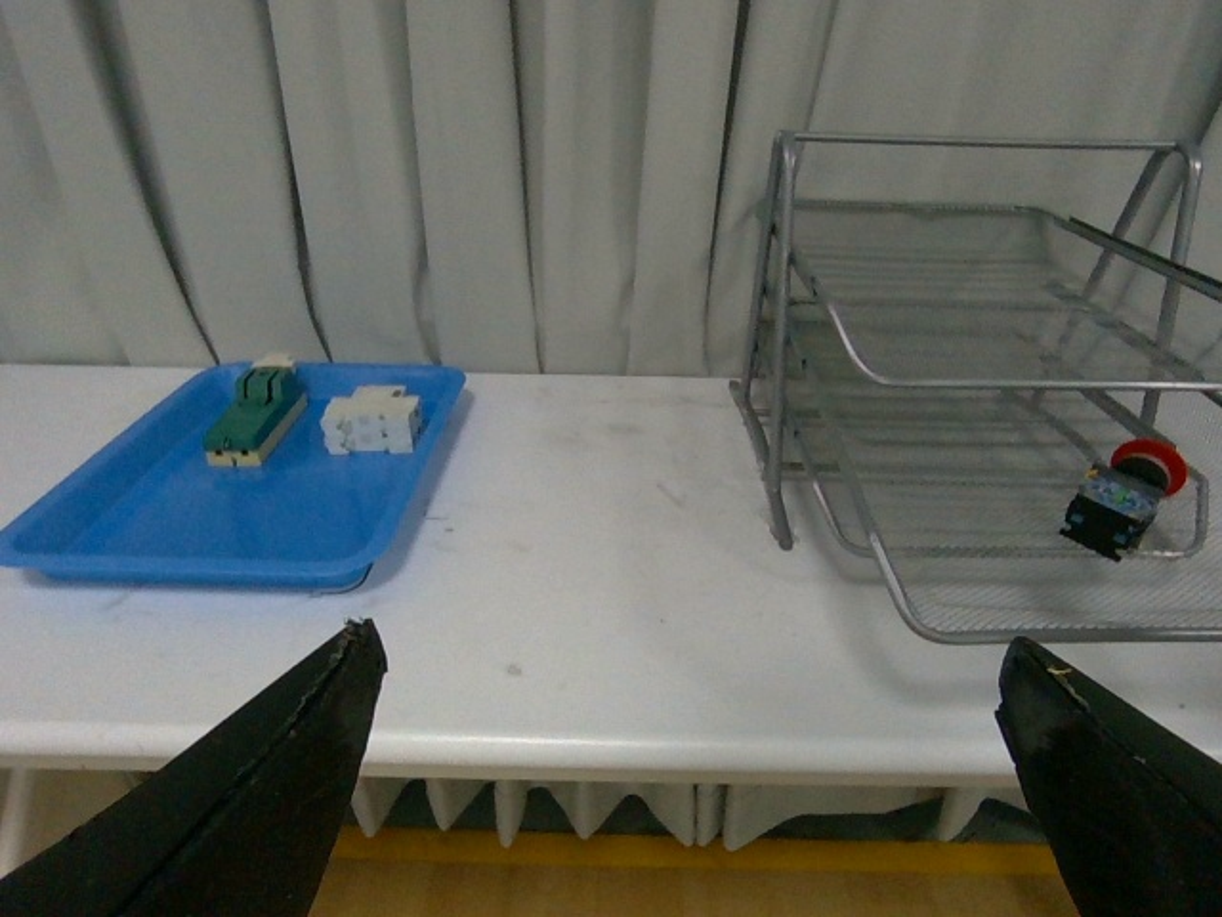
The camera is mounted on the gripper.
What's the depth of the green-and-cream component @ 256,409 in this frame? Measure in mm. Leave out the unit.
670
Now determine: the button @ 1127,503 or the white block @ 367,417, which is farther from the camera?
white block
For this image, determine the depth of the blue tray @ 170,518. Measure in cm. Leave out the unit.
56.8
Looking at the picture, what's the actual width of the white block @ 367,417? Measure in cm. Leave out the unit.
8.3
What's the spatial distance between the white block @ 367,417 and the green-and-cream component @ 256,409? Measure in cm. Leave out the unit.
10.8
